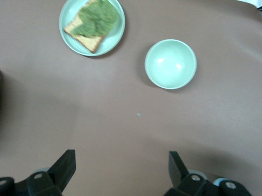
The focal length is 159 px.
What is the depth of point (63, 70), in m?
0.51
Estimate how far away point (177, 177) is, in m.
0.12
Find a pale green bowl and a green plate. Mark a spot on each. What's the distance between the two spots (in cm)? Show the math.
Pale green bowl: at (170, 64), depth: about 47.0 cm
Green plate: at (115, 38), depth: about 48.0 cm
Offset across the image: about 18.4 cm
Depth offset = 48.0 - 47.0 = 1.0 cm
Straight-line distance = sqrt(offset across the image^2 + depth offset^2) = sqrt(18.4^2 + 1.0^2) = 18.4 cm
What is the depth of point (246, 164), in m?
0.47
